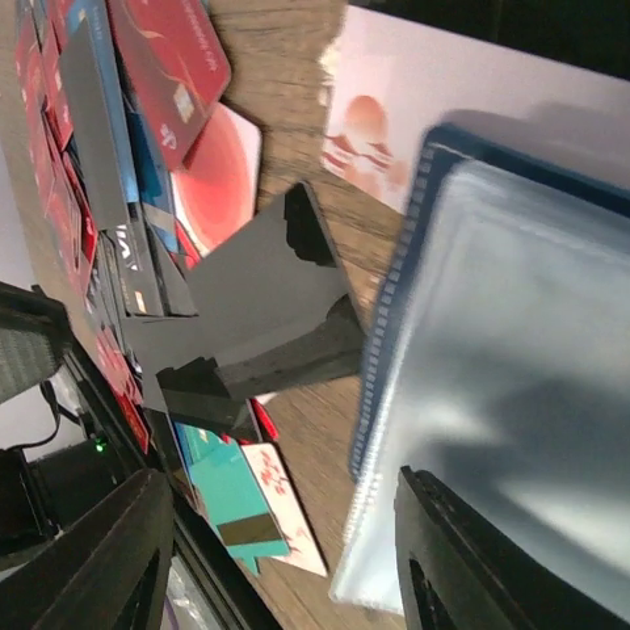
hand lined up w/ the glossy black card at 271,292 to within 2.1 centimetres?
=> Yep
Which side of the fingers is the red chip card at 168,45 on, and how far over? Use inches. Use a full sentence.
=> The lateral move that lines the hand up with the red chip card at 168,45 is 1.5 inches to the left.
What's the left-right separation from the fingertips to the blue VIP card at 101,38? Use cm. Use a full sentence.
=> The side-to-side move that centers the gripper on the blue VIP card at 101,38 is 7.4 centimetres to the left.
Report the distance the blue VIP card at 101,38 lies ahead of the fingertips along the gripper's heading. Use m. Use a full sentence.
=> Moving straight along its axis, the tool tip reaches the level of the blue VIP card at 101,38 after 0.159 metres.
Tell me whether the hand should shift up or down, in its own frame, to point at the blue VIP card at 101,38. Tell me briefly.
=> Move up.
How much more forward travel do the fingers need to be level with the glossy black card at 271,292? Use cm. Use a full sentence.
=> The fingertips would draw even with the glossy black card at 271,292 after a forward move of 7.8 centimetres.
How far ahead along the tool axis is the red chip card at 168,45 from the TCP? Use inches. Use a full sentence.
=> The remaining forward travel before the fingers are even with the red chip card at 168,45 is 4.6 inches.
